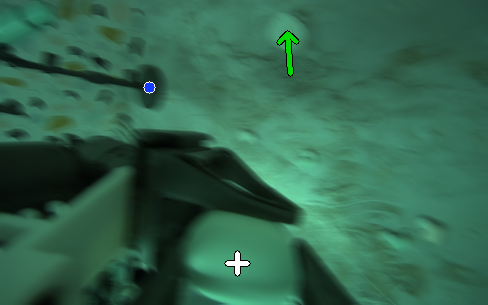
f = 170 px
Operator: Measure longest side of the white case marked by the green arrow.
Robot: 6.2 cm.
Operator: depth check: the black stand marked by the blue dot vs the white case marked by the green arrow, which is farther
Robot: The black stand.
